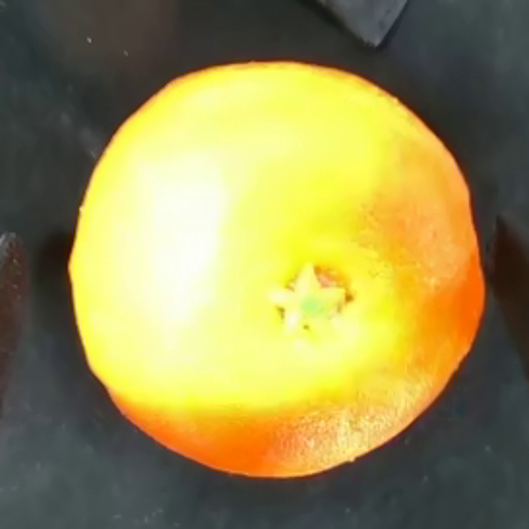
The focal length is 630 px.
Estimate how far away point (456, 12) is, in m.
0.139
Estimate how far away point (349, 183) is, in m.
0.089
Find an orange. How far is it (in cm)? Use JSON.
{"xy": [280, 280], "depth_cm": 8.9}
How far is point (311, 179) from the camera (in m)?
0.088
